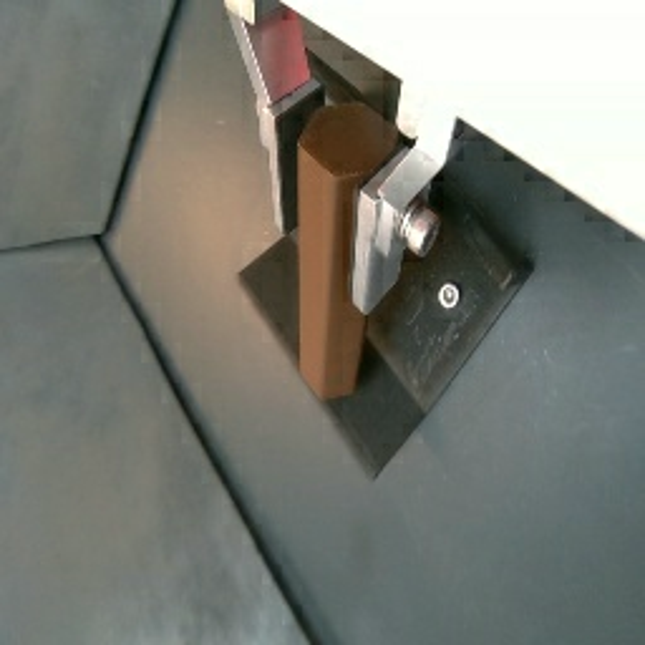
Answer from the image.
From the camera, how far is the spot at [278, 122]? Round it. From the lens, the spot at [278, 122] is about 5 inches away.
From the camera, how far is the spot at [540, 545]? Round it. From the lens, the spot at [540, 545] is about 8 inches away.
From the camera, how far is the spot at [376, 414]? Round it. From the lens, the spot at [376, 414] is about 8 inches away.
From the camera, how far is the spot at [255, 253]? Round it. From the lens, the spot at [255, 253] is about 11 inches away.
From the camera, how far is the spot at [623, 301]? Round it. From the lens, the spot at [623, 301] is about 7 inches away.
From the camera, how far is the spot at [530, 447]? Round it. From the lens, the spot at [530, 447] is about 8 inches away.
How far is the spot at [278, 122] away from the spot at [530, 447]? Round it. The straight-line distance between the spot at [278, 122] and the spot at [530, 447] is 6 inches.
